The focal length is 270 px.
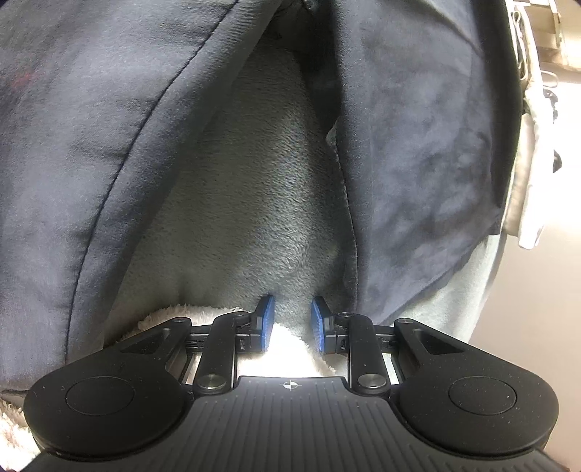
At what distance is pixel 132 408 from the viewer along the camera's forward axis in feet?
0.15

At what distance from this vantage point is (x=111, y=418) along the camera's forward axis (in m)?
0.04

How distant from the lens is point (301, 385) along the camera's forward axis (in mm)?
63

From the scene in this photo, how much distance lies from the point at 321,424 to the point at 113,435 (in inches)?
1.78

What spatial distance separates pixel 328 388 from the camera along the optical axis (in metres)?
0.06

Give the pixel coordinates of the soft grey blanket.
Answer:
(254,203)

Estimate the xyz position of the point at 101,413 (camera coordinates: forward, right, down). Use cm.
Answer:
(4.1, -4.4, 3.9)

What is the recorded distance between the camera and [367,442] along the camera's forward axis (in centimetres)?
4.4

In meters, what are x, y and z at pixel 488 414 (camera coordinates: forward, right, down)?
(0.042, 0.045, 0.039)

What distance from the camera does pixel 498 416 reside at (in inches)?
1.53

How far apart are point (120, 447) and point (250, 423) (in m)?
0.03

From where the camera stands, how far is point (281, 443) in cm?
4.4

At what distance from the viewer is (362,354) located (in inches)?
2.83
